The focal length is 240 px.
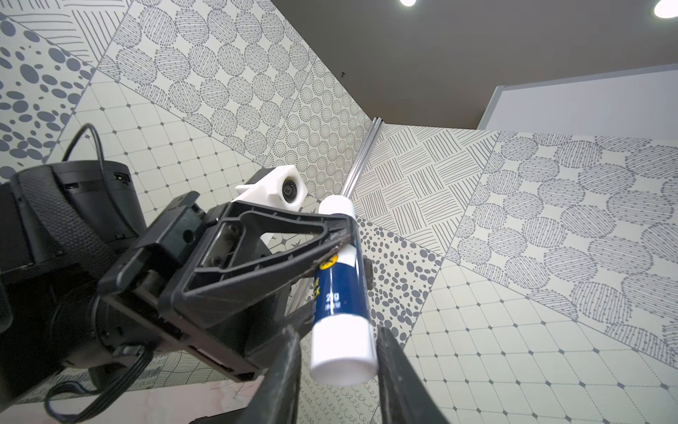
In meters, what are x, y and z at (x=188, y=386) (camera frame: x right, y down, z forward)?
(-0.399, 0.450, 0.640)

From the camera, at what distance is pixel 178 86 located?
0.505 metres

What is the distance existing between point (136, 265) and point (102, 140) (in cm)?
52.7

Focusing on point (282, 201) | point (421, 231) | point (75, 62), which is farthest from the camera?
point (421, 231)

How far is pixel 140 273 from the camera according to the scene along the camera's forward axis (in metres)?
0.105

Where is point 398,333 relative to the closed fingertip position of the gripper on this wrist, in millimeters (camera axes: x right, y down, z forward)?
(159, 249, 512)

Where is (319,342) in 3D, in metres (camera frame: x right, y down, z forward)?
(-0.006, 0.045, 0.085)

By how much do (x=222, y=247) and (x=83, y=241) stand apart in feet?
0.298

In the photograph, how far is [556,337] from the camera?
0.419m

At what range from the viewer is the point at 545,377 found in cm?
41.2

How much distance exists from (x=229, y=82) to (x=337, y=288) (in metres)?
0.609

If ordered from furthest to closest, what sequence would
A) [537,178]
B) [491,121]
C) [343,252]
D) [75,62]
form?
[491,121], [537,178], [75,62], [343,252]

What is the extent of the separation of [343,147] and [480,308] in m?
0.584

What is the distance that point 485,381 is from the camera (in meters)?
0.462

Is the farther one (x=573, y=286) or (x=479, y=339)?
(x=479, y=339)

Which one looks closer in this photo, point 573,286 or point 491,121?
point 573,286

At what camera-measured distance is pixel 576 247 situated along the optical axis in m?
0.439

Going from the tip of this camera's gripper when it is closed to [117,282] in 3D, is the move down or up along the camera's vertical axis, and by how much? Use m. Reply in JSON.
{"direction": "up", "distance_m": 0.023}

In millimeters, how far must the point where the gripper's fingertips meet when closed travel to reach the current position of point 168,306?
70

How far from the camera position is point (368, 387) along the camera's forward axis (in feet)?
1.992

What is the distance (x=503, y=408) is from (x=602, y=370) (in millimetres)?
165

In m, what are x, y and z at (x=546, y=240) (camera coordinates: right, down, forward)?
(0.419, 0.061, 0.471)

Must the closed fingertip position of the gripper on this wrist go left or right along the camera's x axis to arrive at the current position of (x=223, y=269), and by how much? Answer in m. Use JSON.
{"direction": "left", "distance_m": 0.051}

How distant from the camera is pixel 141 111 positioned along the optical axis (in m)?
0.479

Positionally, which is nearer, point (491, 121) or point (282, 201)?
point (282, 201)

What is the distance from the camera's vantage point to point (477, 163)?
2.003 ft

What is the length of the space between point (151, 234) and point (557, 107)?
3.077ft
